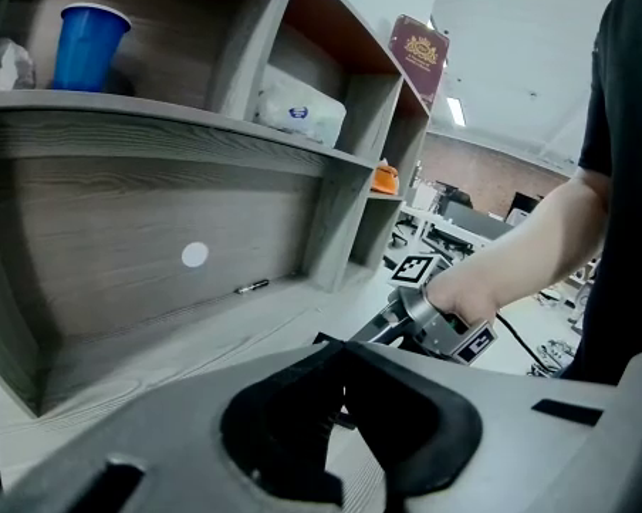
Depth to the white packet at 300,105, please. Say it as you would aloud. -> Two hundred sixty-four millimetres
